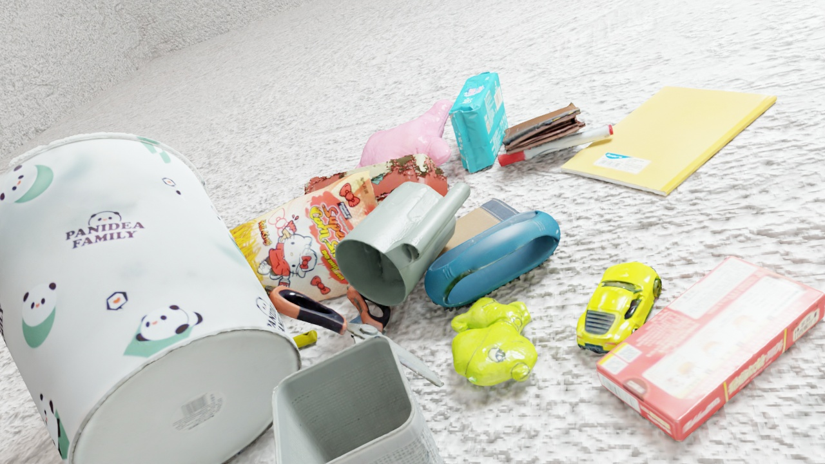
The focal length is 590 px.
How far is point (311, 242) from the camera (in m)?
0.64
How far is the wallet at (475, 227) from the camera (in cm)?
64.0
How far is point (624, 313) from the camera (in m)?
0.48
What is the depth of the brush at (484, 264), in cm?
56.2
